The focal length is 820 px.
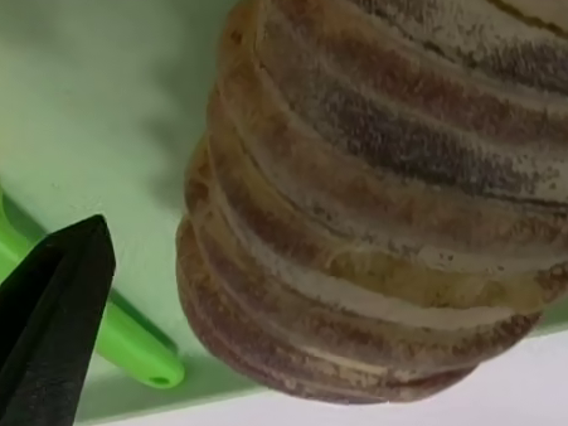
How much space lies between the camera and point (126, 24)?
0.478ft

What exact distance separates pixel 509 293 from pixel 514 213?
0.70 inches

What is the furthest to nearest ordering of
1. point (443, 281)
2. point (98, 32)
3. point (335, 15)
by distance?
point (98, 32)
point (443, 281)
point (335, 15)

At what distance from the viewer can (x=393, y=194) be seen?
0.339ft

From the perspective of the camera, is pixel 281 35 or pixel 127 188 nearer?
pixel 281 35

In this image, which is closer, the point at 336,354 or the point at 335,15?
the point at 335,15

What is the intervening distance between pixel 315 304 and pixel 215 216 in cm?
2.1

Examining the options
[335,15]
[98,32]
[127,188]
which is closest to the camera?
[335,15]

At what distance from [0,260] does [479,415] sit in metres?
0.139

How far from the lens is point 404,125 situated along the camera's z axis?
9.5 cm

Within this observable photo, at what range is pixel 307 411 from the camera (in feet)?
0.810

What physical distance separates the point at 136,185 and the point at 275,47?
8.7 cm

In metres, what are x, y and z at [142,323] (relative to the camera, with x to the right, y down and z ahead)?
(-0.037, 0.029, 0.218)

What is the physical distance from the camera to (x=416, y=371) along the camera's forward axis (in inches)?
5.28

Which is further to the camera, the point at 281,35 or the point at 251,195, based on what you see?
the point at 251,195

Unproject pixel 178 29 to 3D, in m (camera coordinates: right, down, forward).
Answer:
(-0.018, -0.031, 0.145)

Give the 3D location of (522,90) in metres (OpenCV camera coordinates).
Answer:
(0.026, -0.013, 0.090)

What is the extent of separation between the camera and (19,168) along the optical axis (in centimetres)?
17.8

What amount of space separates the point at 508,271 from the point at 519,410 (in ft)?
0.430

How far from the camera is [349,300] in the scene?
12.0 cm

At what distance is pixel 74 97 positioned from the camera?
16.0 cm

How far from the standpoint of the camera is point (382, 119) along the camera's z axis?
0.095m
